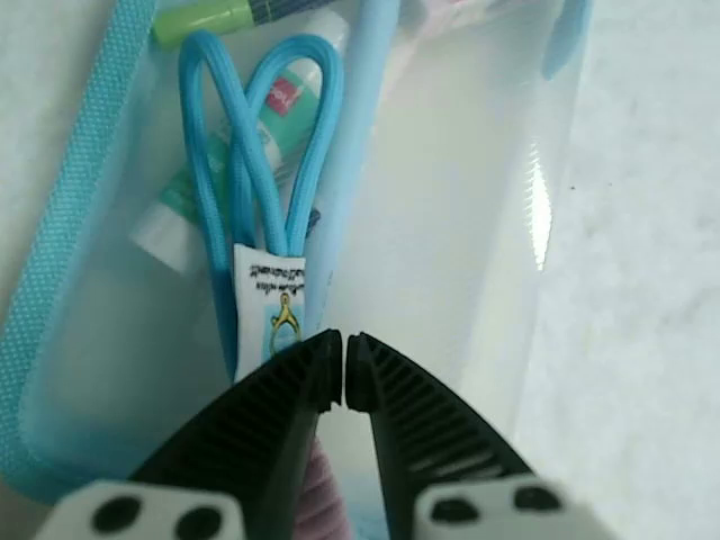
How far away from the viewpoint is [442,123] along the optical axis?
0.580ft

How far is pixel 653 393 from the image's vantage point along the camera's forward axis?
0.183 metres

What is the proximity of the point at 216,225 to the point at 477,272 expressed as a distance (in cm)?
8.9

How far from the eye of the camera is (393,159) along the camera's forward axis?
17.4cm

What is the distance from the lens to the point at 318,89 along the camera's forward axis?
0.502 ft

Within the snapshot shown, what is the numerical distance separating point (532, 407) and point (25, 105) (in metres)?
0.189

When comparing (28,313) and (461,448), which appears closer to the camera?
(461,448)

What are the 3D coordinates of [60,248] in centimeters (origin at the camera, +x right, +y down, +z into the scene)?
(-8.9, -0.6, 14.7)

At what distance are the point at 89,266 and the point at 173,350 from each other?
3.6cm

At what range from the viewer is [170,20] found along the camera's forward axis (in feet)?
0.505

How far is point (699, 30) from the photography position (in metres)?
0.194

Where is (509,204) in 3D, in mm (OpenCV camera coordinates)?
(49, -23, 178)

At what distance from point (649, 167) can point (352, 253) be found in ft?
0.379

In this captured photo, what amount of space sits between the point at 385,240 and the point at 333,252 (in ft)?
0.078

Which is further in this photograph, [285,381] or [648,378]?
[648,378]

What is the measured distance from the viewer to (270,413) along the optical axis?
10.2cm

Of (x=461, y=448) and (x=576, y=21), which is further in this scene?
(x=576, y=21)

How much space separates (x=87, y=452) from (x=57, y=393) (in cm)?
2.0

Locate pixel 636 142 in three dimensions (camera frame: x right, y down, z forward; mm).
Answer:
(98, -47, 188)

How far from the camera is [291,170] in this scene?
15.1 centimetres

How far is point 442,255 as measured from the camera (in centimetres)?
17.4
